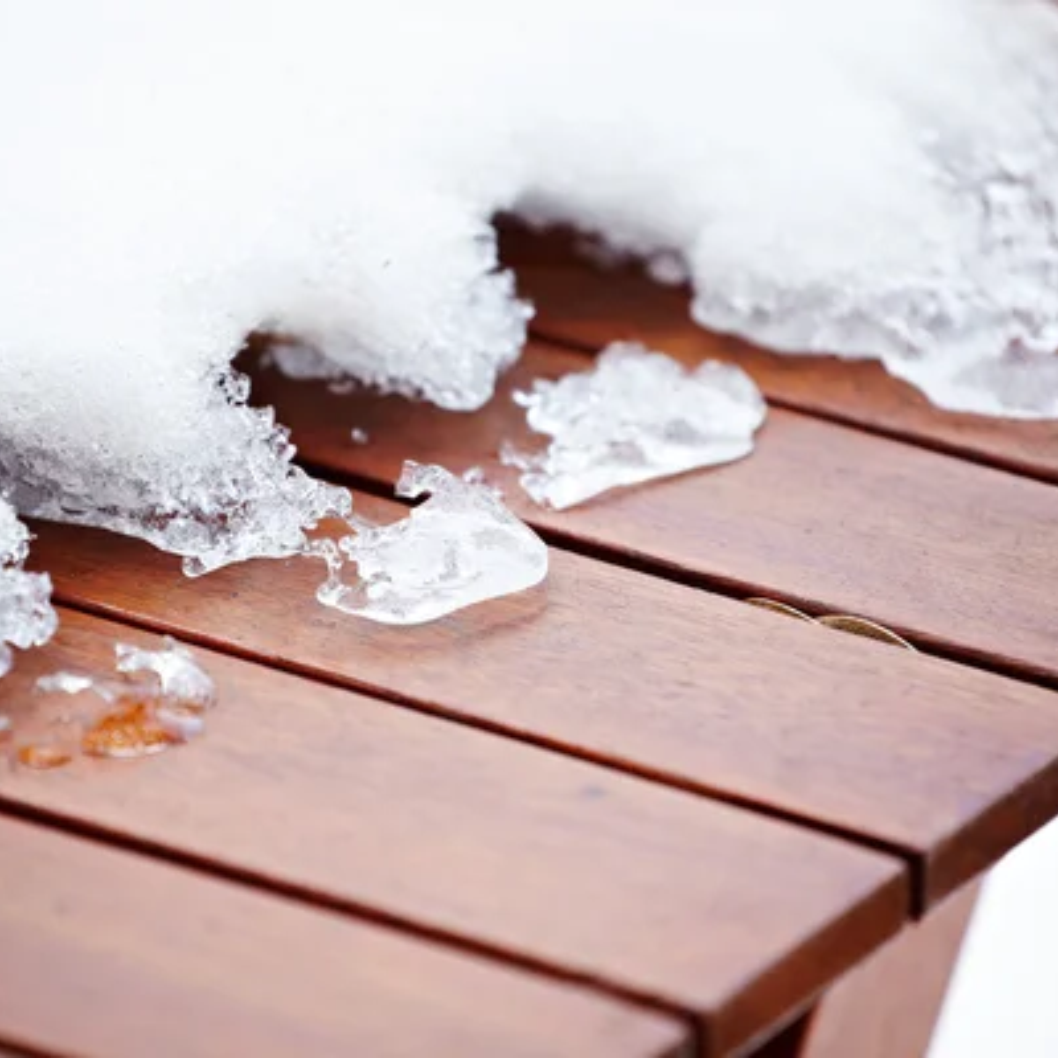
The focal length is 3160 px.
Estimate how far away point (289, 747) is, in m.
0.709
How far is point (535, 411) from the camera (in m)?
0.849
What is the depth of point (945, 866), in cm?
69.3
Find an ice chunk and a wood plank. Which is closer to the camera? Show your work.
Ice chunk: pixel (633, 424), depth ≈ 84.2 cm
Wood plank: pixel (659, 689), depth ≈ 73.4 cm
Compare the depths: 73.4 < 84.2
Closer to the camera: wood plank
